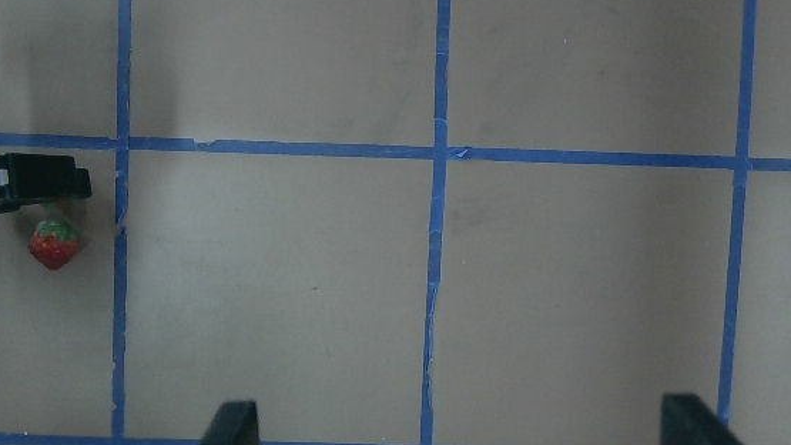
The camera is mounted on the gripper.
Along the tool's pointing axis, how far past the tip is the strawberry? Answer in centimetres. Answer in JSON.
Answer:
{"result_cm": 31.6}
Could you work out how far sideways the hand must move to line up with the strawberry? Answer in centimetres. Answer in JSON. Use signs: + is right.
Answer:
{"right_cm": -27.1}
